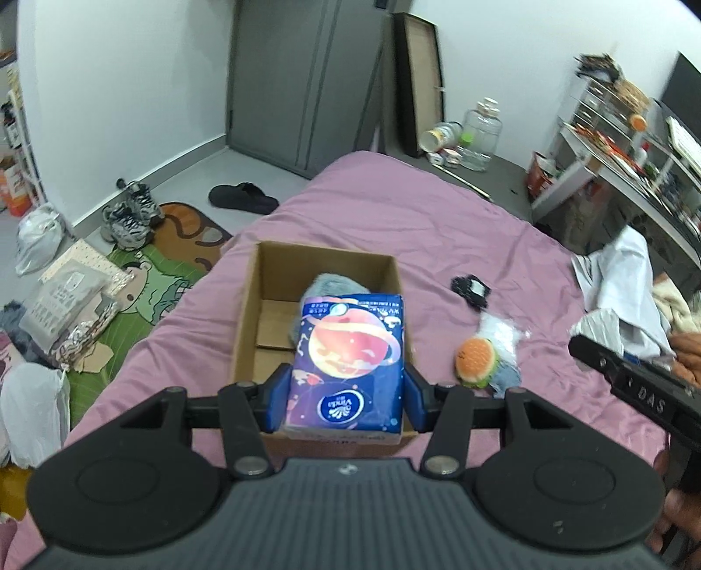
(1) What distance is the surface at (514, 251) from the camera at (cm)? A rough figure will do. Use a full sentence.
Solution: The surface at (514, 251) lies at roughly 56 centimetres from the camera.
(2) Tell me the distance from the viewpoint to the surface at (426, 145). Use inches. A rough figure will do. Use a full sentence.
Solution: The estimated depth of the surface at (426, 145) from the camera is 33 inches.
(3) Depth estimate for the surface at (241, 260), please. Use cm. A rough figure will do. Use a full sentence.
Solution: The camera sees the surface at (241, 260) at a depth of 43 centimetres.
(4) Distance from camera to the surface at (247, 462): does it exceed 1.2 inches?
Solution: yes
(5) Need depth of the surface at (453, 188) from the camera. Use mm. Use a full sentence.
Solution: The surface at (453, 188) appears at a camera distance of 665 millimetres.
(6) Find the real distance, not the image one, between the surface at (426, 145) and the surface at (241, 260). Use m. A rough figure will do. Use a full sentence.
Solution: The direct distance between the surface at (426, 145) and the surface at (241, 260) works out to 0.67 metres.
